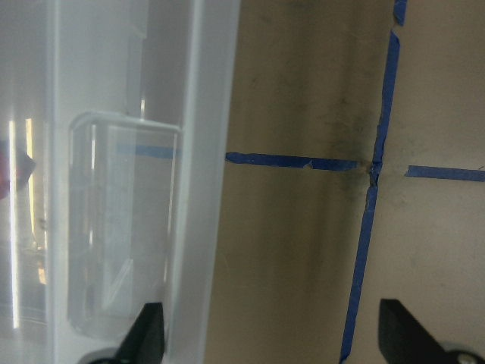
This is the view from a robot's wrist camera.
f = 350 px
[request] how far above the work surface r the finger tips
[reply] Approx. 162 mm
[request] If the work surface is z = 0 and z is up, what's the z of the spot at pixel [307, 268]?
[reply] Approx. 0 mm
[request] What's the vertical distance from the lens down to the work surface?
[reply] Approx. 306 mm
